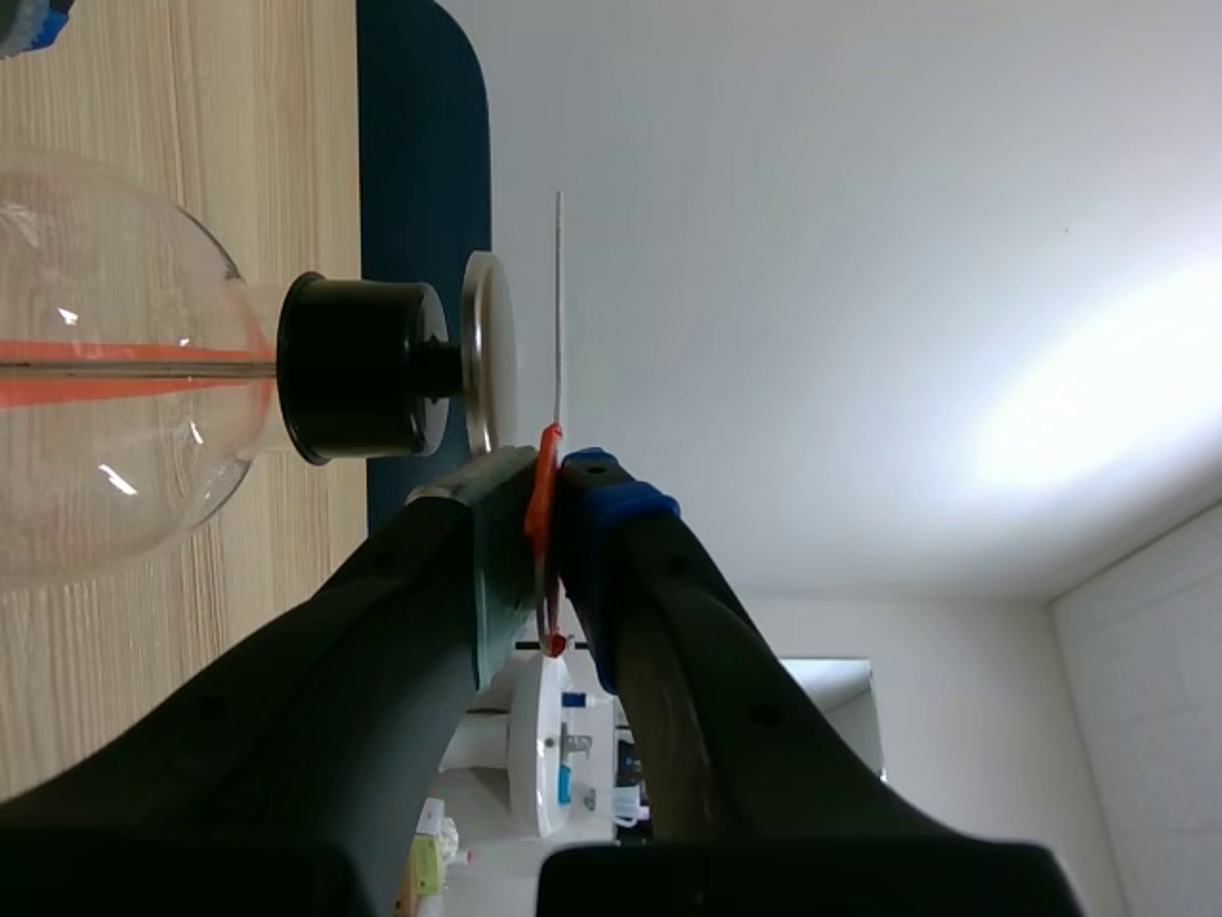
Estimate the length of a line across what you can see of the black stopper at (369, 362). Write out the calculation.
Real size ~ 3.4 cm
Opposite edges: (369, 281), (369, 455)
Apparent size = 455 - 281 = 174 px
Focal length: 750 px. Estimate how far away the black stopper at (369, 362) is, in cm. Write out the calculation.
Depth = focal length * real size / apparent size = 750 * 3.4 / 174 = 14.7 cm
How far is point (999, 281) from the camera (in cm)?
124.2
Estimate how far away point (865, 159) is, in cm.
104.2
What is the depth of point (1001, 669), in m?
2.502
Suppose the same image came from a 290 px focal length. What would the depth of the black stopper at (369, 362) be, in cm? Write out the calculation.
Depth = focal length * real size / apparent size = 290 * 3.4 / 174 = 5.7 cm
